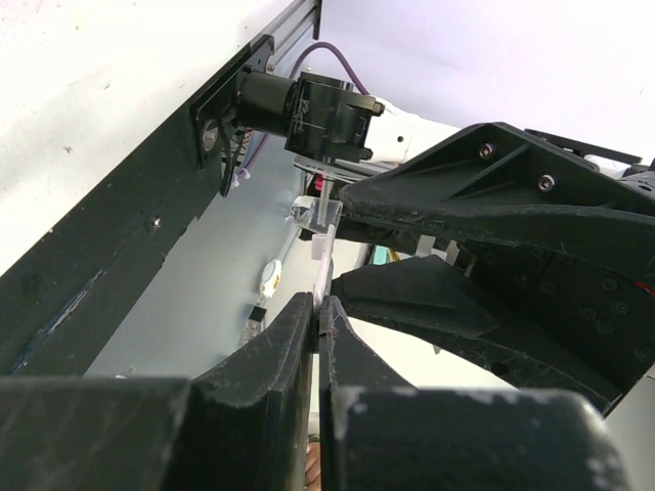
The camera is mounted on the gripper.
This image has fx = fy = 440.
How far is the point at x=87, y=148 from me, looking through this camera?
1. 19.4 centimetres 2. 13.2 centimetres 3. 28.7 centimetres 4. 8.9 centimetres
3
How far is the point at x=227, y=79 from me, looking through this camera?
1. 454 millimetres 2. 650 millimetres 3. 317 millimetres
1
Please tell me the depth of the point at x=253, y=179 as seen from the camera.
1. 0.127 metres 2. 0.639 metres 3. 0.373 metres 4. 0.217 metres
2
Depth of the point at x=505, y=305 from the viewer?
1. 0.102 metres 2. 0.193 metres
2
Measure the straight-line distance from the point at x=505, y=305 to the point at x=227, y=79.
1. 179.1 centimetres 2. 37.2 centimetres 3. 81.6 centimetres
2
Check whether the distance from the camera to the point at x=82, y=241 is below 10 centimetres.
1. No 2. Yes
1
